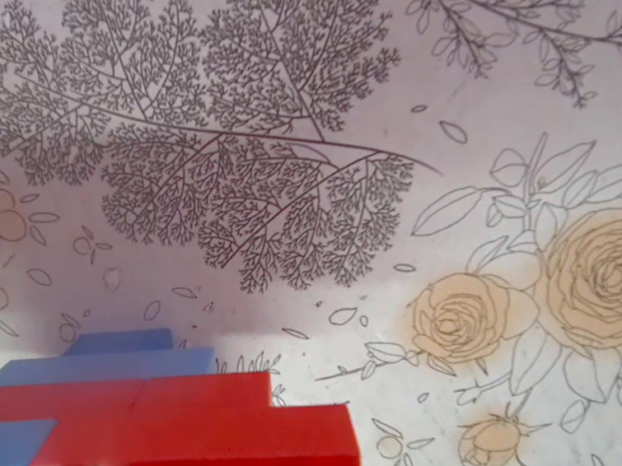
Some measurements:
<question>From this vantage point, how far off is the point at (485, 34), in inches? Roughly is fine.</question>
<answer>6 in.</answer>
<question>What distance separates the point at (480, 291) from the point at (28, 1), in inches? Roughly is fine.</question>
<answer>6 in</answer>
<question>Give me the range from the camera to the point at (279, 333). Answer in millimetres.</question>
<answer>About 172 mm.</answer>
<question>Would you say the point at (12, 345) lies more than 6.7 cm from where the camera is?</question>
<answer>Yes</answer>
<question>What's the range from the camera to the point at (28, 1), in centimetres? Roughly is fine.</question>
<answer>Maybe 15 cm.</answer>
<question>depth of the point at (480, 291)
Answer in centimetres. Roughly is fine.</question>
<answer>Approximately 17 cm.</answer>
